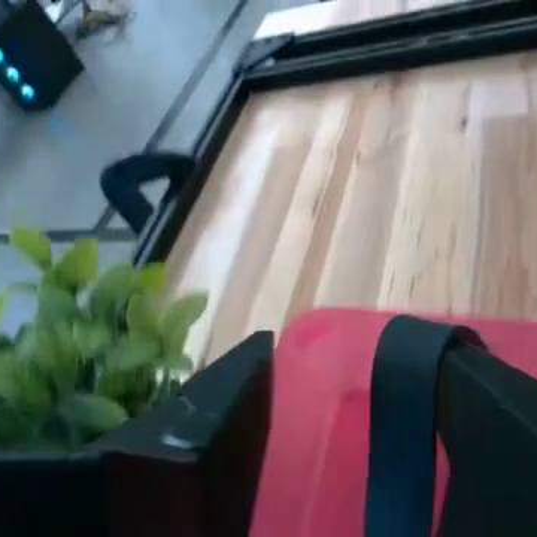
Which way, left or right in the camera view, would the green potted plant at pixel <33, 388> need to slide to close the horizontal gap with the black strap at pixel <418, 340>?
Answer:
right
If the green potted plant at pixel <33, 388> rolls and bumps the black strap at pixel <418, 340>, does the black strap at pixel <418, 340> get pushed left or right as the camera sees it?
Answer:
right
